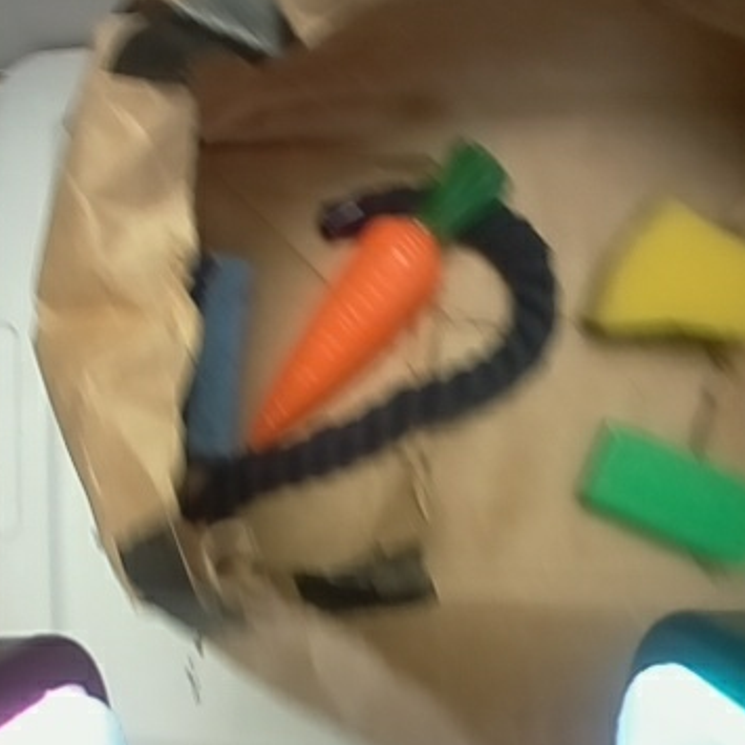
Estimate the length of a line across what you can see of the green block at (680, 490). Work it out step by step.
Real size: about 3.2 cm
Edge pixels: (657, 541), (697, 456)
Size in pixels = sqrt((697 - 657)^2 + (541 - 456)^2) = 94 px
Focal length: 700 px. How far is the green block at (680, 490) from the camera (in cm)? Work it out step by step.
Depth = focal length * real size / size in pixels = 700 * 3.2 / 94 = 23.8 cm
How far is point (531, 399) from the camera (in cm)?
25.4
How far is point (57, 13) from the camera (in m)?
0.24
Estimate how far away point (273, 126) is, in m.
0.25
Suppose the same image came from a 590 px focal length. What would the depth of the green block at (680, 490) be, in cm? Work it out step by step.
Depth = focal length * real size / size in pixels = 590 * 3.2 / 94 = 20.1 cm
